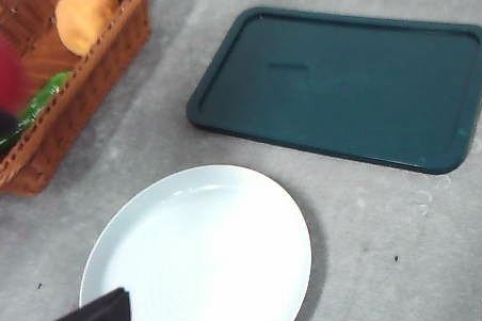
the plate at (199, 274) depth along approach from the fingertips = 9 inches
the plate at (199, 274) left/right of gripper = left
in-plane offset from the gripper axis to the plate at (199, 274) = left 3 inches; down 5 inches
